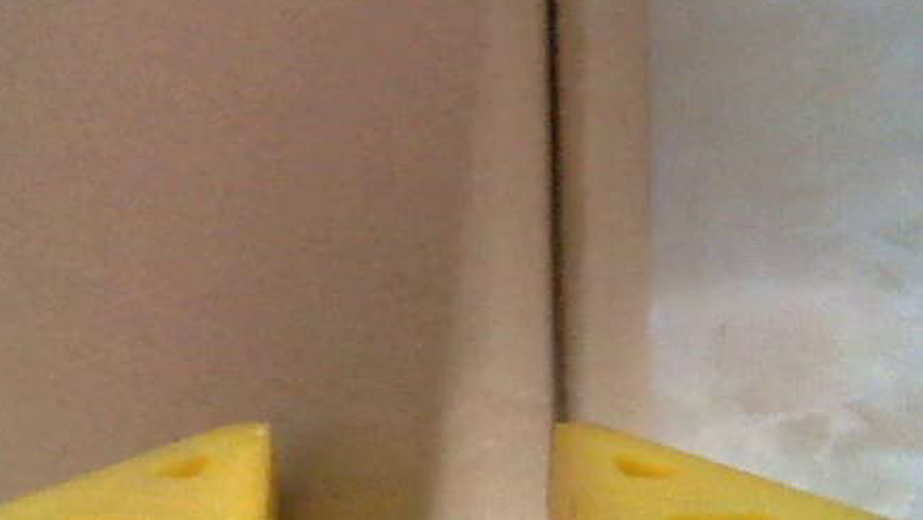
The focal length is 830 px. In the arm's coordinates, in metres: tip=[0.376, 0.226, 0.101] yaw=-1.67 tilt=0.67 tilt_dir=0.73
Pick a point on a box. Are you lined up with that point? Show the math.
Box: pixel (235, 104)
Spot straight below the gripper: (413, 464)
Error right in the image ≈ -0.035 m
Error up in the image ≈ 0.041 m
Image right, in the arm's axes = (cos(yaw), sin(yaw)) = (cos(-1.67), sin(-1.67)) = (-0.099, -0.995)
Image up, in the arm's axes = (-sin(yaw), cos(yaw)) = (0.995, -0.099)
Move = error right × image right + error up × image up = -0.035 × (-0.099, -0.995) + 0.041 × (0.995, -0.099) = (0.044, 0.031) m
Target = tip + move = (0.376, 0.226) + (0.044, 0.031) = (0.420, 0.257) m
Length of the move = √(0.044² + 0.031²) = 0.054 m
Lined up (within 0.02 m)? 0.054 ≥ 0.02, so no
